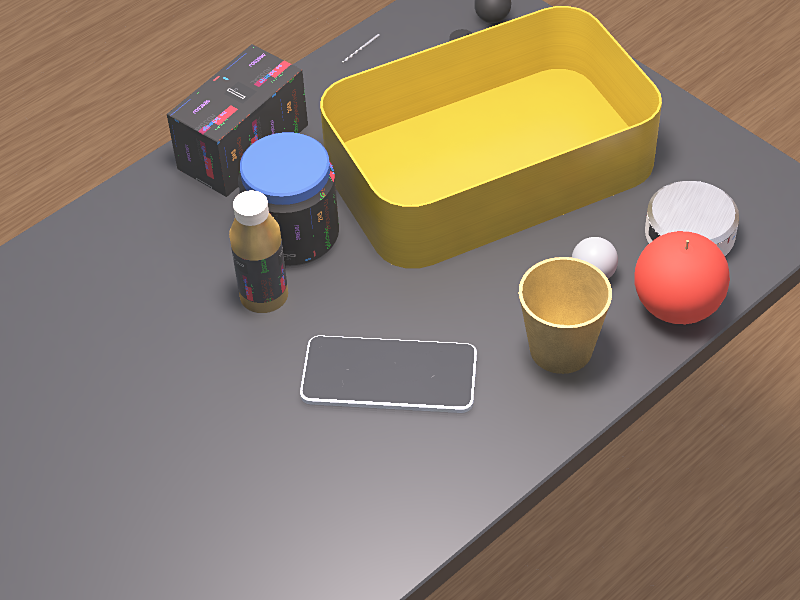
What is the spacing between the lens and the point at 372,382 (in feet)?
4.59

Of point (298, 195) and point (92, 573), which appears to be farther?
point (298, 195)

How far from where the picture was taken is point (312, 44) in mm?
2849

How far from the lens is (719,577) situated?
2130mm

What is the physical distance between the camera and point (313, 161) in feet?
4.76

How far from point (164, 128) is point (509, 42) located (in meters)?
1.23

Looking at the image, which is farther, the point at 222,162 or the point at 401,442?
the point at 222,162

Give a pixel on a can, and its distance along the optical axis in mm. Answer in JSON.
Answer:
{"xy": [693, 213], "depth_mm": 1481}

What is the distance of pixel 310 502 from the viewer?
4.369ft

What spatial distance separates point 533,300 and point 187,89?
150.8cm

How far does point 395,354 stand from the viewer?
1.42 m

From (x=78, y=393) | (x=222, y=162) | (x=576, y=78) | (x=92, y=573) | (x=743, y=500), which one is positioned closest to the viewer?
(x=92, y=573)

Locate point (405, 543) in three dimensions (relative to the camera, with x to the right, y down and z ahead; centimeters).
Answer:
(0.5, 20.0, 130.3)

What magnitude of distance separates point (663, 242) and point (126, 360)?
1.618 feet

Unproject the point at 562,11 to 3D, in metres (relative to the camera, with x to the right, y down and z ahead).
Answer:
(0.164, -0.291, 1.604)

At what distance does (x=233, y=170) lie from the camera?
1549 millimetres

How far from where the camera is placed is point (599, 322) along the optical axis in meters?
1.36

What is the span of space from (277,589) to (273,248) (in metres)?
0.31

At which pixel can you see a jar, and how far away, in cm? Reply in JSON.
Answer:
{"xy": [295, 192], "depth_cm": 142.8}
